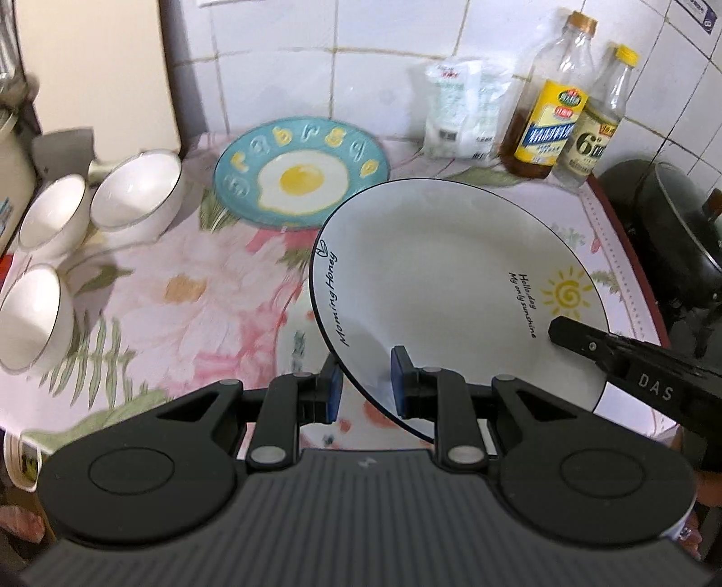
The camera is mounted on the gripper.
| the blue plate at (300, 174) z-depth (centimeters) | 38.7 |
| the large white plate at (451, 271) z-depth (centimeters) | 22.0 |
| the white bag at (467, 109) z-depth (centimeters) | 37.5 |
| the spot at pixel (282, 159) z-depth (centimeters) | 40.2 |
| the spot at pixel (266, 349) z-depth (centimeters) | 28.1 |
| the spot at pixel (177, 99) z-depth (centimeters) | 36.9 |
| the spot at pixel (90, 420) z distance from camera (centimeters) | 22.0 |
